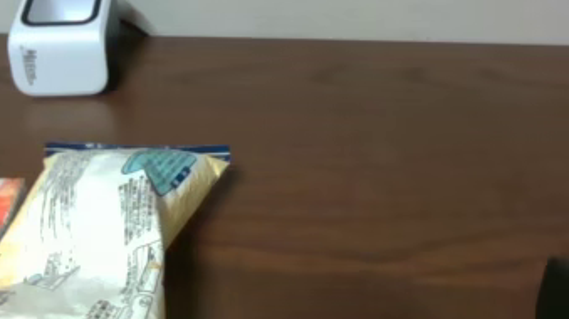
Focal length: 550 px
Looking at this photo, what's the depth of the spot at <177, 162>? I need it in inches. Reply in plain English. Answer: In camera coordinates, the spot at <177, 162> has a depth of 13.0 in.
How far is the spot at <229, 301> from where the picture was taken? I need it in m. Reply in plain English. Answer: From where the picture was taken, the spot at <229, 301> is about 0.308 m away.
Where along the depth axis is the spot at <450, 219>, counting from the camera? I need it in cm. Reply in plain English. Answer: The z-distance from the camera to the spot at <450, 219> is 36.8 cm.
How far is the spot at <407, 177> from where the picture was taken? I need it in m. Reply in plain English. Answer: The spot at <407, 177> sits 0.403 m from the camera.
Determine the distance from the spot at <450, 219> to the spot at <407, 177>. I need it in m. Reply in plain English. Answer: distance from the spot at <450, 219> to the spot at <407, 177> is roughly 0.048 m
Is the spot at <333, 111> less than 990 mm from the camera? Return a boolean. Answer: true
